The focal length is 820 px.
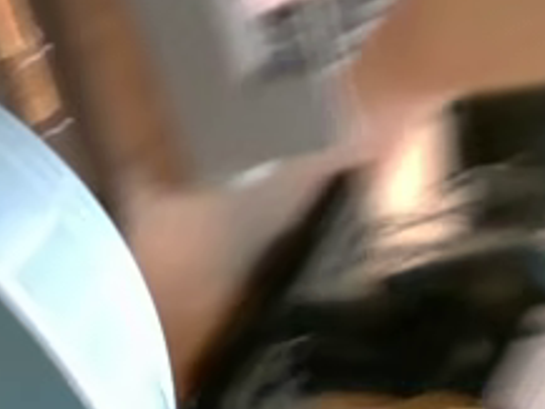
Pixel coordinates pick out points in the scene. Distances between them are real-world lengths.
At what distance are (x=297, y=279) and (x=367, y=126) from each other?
9.61 inches

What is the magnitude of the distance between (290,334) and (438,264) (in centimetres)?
10.4

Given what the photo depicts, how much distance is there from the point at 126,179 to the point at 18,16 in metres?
0.105

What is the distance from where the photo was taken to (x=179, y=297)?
1.500ft

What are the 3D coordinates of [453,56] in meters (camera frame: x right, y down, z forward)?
(0.207, -0.174, 0.990)

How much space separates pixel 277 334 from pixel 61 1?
249 millimetres

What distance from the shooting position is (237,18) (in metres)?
0.417

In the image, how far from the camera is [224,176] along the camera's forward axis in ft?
1.549

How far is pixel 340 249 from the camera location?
2.052 ft

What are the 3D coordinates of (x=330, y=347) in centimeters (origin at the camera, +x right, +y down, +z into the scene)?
(3.3, 8.8, 51.4)

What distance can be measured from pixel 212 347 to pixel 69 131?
0.572 feet

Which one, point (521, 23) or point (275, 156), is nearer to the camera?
point (275, 156)

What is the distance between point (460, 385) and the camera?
474mm

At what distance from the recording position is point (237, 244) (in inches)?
20.58

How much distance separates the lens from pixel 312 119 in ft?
1.427

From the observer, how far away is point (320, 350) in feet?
1.703

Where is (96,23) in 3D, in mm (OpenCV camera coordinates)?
(-89, -91, 402)

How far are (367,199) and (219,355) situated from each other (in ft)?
0.877

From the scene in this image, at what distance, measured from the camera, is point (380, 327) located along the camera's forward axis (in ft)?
1.614

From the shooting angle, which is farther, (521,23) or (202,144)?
(521,23)
